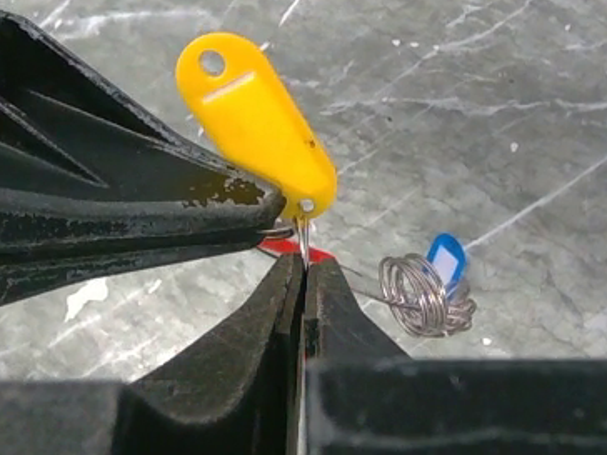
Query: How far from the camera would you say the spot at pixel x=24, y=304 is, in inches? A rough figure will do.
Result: 17 inches
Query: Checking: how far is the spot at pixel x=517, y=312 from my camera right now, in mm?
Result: 351 millimetres
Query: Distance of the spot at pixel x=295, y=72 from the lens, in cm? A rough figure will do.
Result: 40 centimetres
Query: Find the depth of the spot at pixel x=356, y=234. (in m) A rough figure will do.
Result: 0.38 metres
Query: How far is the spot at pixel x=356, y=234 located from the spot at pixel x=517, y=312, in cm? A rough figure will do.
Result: 10 centimetres
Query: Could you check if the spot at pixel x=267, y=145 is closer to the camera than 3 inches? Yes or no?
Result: no
